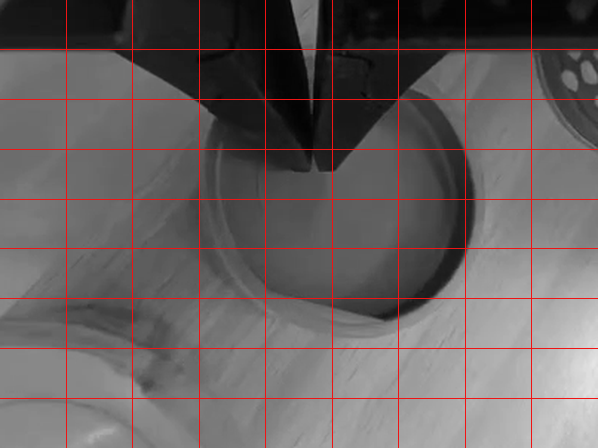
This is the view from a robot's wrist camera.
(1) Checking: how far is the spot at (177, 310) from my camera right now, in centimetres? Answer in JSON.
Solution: {"value_cm": 12.5}
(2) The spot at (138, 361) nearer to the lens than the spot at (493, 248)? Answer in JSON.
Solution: {"value": true}
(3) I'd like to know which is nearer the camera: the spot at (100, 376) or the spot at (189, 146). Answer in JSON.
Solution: {"value": "spot at (100, 376)"}
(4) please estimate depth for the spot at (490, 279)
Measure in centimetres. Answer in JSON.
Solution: {"value_cm": 14.7}
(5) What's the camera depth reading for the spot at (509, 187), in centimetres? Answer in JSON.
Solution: {"value_cm": 15.3}
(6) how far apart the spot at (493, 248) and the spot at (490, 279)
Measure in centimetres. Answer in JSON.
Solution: {"value_cm": 1.0}
